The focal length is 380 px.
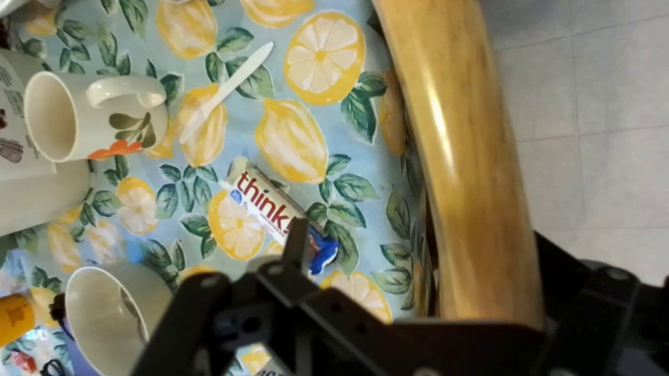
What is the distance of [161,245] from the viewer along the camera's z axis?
1.569 ft

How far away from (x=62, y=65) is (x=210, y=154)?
0.884ft

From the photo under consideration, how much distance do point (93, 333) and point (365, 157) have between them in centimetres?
42.9

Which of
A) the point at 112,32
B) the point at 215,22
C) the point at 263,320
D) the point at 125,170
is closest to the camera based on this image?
the point at 263,320

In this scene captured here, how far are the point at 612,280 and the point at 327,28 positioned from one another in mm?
287

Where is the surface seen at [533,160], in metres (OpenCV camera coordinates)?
(0.509, -0.071, 0.986)

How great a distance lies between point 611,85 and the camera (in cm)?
88.7

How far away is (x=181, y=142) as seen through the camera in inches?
16.98

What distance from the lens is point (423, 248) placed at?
14.70 inches

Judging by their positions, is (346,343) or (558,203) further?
(558,203)

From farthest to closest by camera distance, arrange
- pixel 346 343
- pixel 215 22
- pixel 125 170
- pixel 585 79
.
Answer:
pixel 585 79 → pixel 125 170 → pixel 215 22 → pixel 346 343

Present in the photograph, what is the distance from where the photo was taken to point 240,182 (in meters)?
0.379

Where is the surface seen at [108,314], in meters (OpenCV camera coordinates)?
(-0.298, 0.166, 0.502)

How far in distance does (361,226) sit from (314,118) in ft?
0.352

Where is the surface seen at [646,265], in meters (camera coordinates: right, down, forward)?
(0.745, 0.185, 0.921)

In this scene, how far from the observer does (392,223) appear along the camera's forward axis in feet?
1.116

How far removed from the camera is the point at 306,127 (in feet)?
1.166

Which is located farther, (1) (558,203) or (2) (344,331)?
(1) (558,203)

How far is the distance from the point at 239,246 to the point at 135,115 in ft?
0.570

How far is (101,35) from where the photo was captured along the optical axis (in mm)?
455

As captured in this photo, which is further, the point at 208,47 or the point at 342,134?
the point at 208,47

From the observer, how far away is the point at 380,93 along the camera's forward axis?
330 mm

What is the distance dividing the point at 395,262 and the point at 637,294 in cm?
23.9
